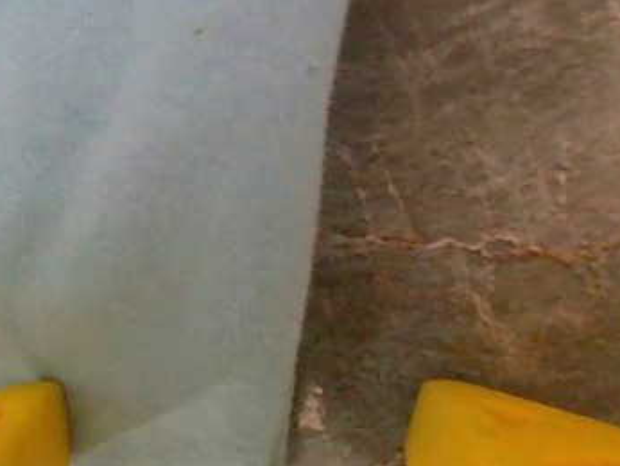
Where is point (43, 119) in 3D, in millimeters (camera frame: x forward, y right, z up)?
(86, -34, 14)

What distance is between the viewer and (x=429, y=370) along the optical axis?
94 millimetres

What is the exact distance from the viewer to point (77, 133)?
0.282 feet

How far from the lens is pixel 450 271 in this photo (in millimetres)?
90

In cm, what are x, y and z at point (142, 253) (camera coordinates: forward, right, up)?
(8.9, -2.2, -0.3)

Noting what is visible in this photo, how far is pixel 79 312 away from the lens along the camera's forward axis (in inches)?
3.62

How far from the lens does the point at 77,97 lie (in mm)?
85

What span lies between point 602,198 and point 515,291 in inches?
0.59

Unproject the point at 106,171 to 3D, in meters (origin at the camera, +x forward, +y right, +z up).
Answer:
(0.087, -0.026, 0.008)

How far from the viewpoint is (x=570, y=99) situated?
0.081 m

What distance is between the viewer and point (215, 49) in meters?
0.082

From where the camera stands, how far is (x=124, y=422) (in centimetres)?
9.8

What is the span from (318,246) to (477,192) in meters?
0.021

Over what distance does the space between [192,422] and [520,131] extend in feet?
0.187

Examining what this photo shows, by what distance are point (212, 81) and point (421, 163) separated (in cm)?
2.7

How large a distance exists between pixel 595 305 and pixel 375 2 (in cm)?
4.4

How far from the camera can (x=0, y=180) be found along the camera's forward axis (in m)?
0.088
